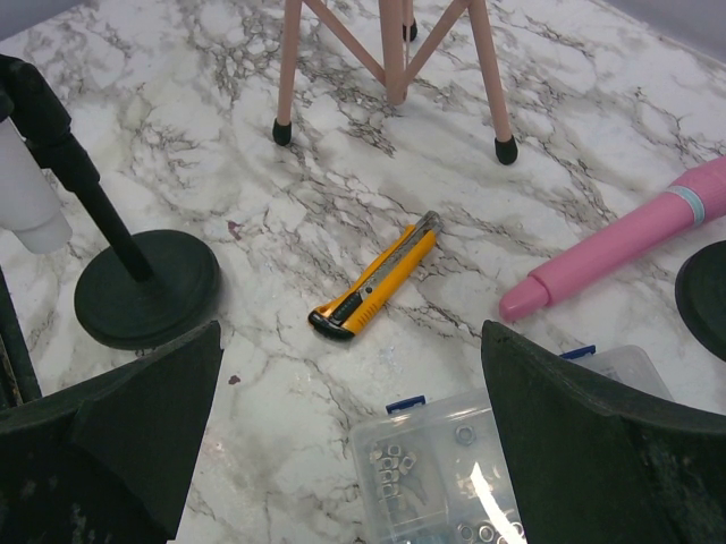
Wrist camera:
How far is it, along the gripper's heading, from the fingertips to the yellow-and-black cutter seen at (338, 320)?
Approx. 4.6 in.
Q: how far are the fingertips from the pink microphone?
Approx. 13.0 in.
How far left or right should I steer the arm to line up with the yellow-and-black cutter?
0.6 in left.
